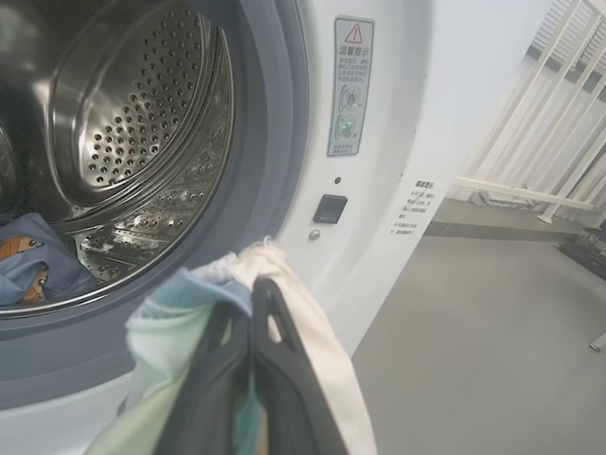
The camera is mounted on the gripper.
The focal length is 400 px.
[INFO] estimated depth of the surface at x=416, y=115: 261 millimetres
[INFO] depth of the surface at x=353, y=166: 281 millimetres
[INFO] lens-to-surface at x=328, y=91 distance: 239 millimetres
